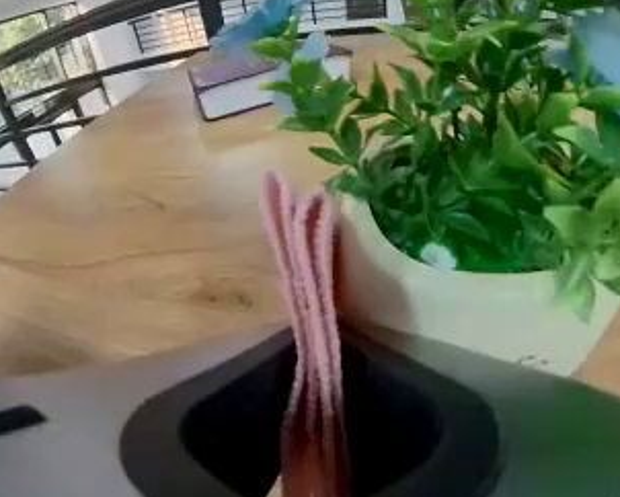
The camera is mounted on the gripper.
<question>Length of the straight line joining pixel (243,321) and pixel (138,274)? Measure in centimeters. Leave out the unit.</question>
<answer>8.4</answer>
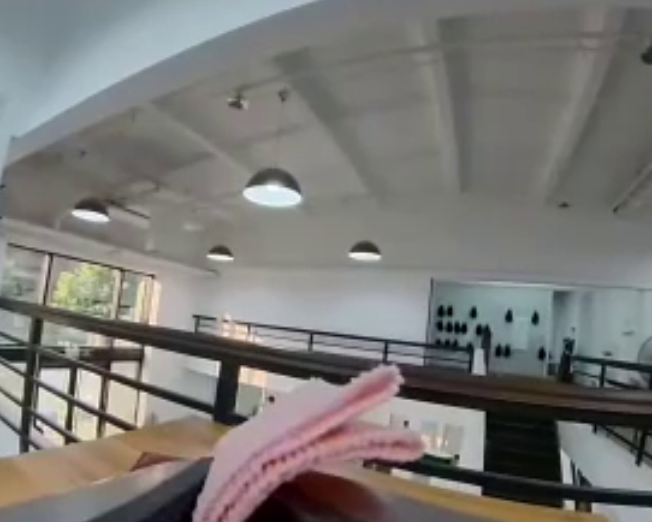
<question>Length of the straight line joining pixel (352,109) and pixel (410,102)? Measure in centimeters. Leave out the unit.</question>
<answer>61.4</answer>
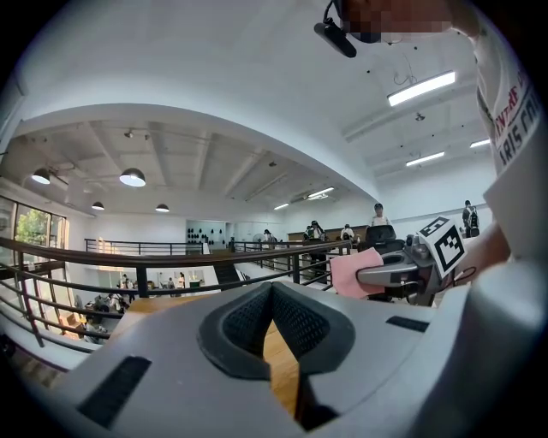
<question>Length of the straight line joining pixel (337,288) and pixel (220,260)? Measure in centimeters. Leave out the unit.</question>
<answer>75.5</answer>
